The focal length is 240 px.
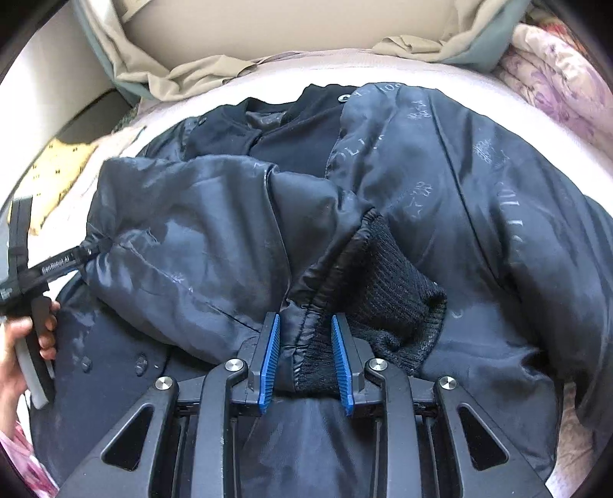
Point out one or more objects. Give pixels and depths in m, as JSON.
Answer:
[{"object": "sleeve", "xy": [215, 238], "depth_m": 0.129}, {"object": "glossy black jacket", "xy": [441, 215], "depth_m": 0.100}, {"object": "dark collar", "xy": [307, 126], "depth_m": 0.205}]

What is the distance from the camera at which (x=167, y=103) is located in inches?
22.49

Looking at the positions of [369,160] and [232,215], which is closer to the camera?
[232,215]

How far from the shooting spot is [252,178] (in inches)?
5.19

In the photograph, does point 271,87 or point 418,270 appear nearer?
point 418,270

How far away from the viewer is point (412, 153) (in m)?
0.13

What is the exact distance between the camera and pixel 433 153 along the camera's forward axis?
12.1 centimetres

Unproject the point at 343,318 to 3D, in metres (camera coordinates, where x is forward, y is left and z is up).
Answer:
(0.097, -0.017, -0.024)

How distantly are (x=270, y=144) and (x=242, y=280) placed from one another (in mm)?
159

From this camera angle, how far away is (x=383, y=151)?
14.8 centimetres

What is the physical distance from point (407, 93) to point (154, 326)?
10.79 inches

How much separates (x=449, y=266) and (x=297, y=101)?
26.4 centimetres

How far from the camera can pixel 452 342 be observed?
0.08 m

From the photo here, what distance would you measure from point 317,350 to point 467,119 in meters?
0.20

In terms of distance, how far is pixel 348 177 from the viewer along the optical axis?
153 millimetres

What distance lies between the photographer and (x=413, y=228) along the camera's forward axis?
4.14 inches

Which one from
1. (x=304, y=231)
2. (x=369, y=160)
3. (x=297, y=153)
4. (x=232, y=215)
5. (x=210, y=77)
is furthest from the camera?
(x=210, y=77)

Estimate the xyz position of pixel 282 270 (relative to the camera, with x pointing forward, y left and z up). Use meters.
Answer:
(0.113, 0.009, -0.004)
